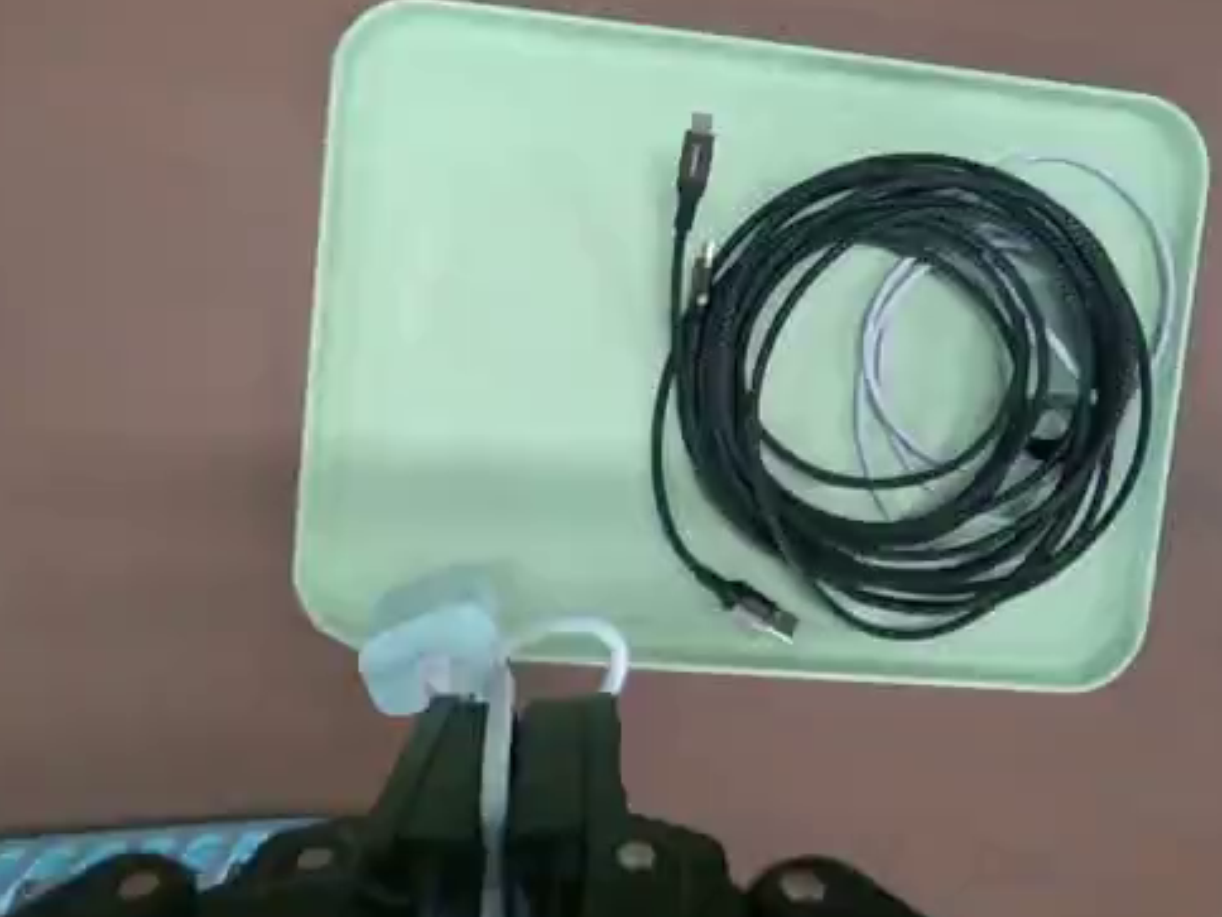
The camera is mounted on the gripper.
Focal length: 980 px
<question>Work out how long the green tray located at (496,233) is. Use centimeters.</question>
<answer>38 centimeters</answer>
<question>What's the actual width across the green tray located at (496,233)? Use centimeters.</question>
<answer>27 centimeters</answer>
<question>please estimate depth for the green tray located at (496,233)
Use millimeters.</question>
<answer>405 millimeters</answer>
